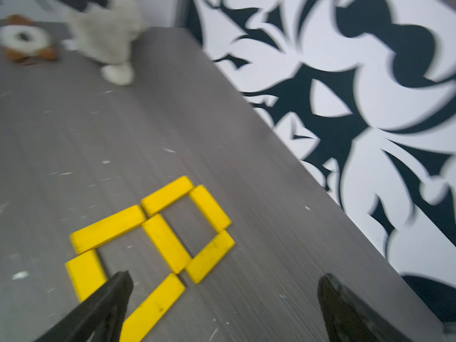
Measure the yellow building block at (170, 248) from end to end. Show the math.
Actual span ≈ 8.8 cm
Opposite edges: (150, 218), (184, 267)
Span in pixels = √((184 - 150)² + (267 - 218)²) = 60 px
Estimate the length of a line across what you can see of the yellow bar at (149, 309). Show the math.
Actual span ≈ 3.0 cm
Opposite edges: (142, 303), (159, 319)
Span in pixels = √((159 - 142)² + (319 - 303)²) = 23 px
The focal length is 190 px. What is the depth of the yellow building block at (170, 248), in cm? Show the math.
Depth = focal length × actual span / span in pixels = 190 × 8.8 / 60 = 27.9 cm
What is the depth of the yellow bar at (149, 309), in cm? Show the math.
Depth = focal length × actual span / span in pixels = 190 × 3.0 / 23 = 24.8 cm
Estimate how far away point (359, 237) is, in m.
0.485
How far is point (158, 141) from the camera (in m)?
0.395
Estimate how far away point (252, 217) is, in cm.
39.0
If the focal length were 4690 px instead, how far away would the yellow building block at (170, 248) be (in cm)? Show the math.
Depth = focal length × actual span / span in pixels = 4690 × 8.8 / 60 = 687.9 cm
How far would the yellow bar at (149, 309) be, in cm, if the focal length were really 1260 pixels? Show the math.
Depth = focal length × actual span / span in pixels = 1260 × 3.0 / 23 = 164.3 cm
